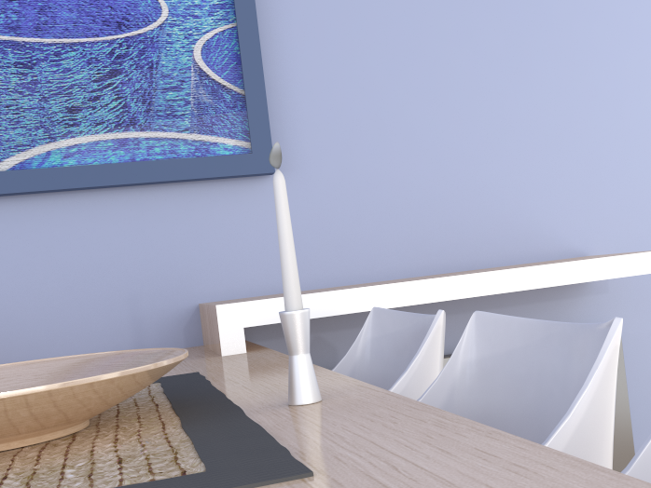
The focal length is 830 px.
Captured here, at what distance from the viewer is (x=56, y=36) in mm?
2311

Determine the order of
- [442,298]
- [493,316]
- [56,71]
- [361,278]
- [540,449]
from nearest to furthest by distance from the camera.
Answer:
[540,449] < [493,316] < [442,298] < [56,71] < [361,278]

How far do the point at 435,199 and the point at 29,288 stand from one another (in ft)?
4.01

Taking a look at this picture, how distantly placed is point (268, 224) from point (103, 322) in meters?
0.55

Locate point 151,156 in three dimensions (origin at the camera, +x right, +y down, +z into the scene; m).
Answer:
(-0.48, -0.24, 2.35)

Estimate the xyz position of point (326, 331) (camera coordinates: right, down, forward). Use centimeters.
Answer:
(0, 26, 251)

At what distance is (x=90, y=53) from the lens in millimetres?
2328

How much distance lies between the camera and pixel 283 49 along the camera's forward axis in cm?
253

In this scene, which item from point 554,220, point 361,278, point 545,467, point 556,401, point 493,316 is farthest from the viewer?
point 554,220

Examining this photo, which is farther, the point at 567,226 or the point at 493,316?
the point at 567,226

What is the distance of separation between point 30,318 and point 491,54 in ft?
5.32

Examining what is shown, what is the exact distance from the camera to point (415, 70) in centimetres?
262

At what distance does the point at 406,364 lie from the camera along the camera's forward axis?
184 centimetres

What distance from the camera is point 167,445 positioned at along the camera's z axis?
2.95 feet

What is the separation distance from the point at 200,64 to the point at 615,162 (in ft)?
4.64

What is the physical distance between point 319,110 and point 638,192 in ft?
3.75

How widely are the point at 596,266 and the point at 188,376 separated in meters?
1.21

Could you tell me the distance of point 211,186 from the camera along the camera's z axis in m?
2.45

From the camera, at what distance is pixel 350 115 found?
2.56 meters

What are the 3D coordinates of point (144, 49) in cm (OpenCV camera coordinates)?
(-50, -54, 236)

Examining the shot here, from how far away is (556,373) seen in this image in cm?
121

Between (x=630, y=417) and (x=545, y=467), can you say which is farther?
(x=630, y=417)

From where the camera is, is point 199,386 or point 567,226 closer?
point 199,386
